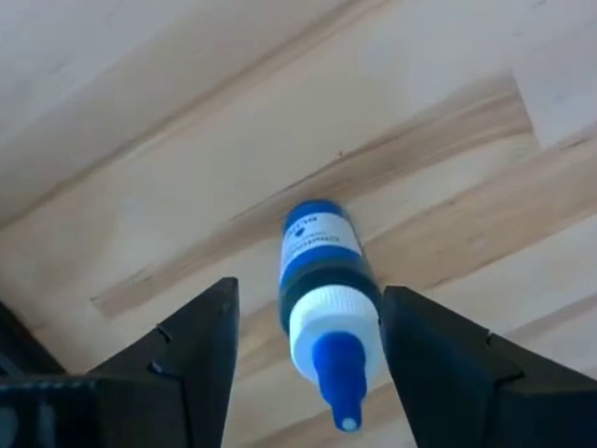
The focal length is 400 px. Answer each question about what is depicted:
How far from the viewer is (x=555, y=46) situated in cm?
17.7

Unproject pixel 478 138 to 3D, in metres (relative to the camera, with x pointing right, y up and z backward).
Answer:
(0.082, 0.039, -0.190)

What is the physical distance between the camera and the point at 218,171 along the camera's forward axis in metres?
0.192

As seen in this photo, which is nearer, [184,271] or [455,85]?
[455,85]

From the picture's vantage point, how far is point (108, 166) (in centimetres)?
19.0

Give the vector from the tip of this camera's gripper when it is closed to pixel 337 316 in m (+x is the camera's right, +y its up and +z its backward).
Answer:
(0.007, -0.006, -0.006)

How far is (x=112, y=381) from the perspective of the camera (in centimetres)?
3.5

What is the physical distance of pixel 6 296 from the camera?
21.3 cm

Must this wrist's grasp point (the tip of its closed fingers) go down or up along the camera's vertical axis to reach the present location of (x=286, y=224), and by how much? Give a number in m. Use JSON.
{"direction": "up", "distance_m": 0.020}

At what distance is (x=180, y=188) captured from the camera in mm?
195

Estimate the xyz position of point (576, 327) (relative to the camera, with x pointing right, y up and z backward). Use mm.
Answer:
(152, -57, -226)

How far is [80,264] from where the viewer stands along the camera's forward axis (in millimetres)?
207

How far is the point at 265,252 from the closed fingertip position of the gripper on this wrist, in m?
0.100

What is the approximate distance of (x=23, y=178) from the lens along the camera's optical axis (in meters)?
0.191

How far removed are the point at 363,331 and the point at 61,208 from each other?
0.165m

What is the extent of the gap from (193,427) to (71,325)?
0.195 m

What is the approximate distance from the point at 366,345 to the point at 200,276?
119mm

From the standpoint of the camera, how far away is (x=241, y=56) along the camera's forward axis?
175mm

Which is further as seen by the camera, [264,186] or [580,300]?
[580,300]

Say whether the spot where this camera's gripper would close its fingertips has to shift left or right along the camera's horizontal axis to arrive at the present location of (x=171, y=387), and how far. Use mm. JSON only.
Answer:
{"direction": "left", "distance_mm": 21}

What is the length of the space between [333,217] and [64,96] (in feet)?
0.442

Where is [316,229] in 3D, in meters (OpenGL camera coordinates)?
(0.007, -0.002, -0.163)

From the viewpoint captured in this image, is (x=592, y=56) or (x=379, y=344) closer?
(x=379, y=344)

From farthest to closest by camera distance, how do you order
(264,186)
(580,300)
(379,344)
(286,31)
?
(580,300), (264,186), (286,31), (379,344)

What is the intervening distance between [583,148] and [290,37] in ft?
0.473

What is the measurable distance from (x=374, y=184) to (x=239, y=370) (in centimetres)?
13.2

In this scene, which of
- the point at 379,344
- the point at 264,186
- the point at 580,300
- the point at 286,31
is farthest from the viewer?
the point at 580,300
